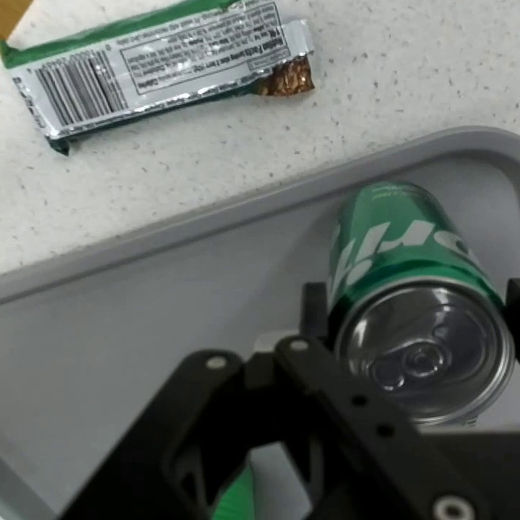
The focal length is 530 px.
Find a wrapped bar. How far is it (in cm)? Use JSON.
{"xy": [165, 68], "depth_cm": 22.4}
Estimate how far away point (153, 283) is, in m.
0.302
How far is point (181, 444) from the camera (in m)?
0.091
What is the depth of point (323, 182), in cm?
26.1
